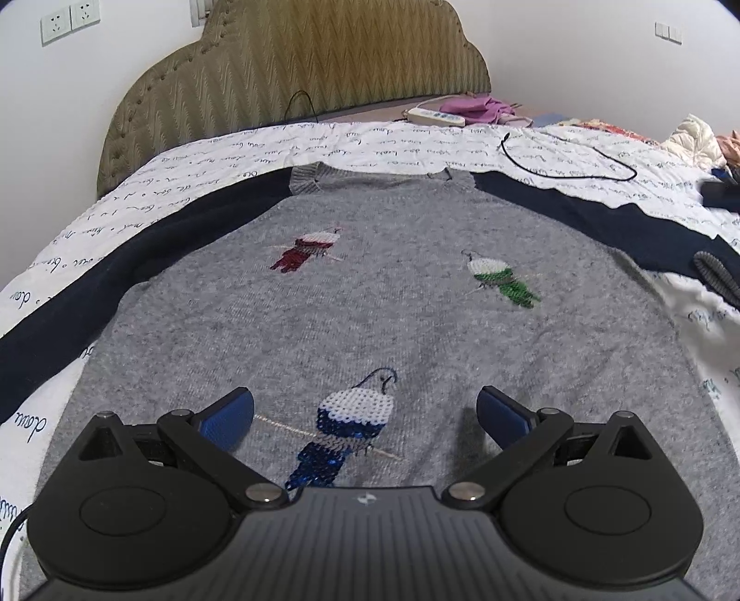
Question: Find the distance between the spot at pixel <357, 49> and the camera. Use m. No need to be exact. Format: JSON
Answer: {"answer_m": 1.03}

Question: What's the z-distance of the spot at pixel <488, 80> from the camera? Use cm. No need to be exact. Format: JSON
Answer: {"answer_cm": 177}

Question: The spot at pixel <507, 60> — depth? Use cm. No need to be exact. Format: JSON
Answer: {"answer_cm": 162}

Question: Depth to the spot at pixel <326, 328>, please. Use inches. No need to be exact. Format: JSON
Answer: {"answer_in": 8}

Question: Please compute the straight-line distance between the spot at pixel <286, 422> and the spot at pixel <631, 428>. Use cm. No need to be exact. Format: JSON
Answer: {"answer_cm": 14}

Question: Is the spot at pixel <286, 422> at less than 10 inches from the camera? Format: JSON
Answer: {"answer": true}

